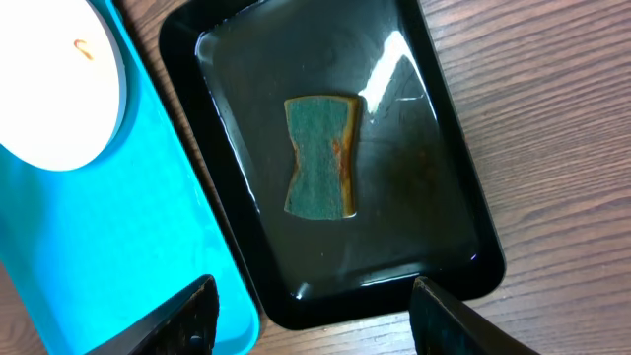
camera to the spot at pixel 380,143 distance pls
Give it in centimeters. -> Somewhere near 25.4 cm.
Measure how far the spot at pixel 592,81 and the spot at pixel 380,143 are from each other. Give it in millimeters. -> Straight line: 146 mm.
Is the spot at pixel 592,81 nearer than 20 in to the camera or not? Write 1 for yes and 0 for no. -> 1
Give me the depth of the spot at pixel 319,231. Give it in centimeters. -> Estimated at 28.1 cm.
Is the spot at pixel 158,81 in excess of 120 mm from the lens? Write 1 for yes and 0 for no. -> 1
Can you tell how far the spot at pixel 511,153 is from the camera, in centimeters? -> 23.4 cm or so.
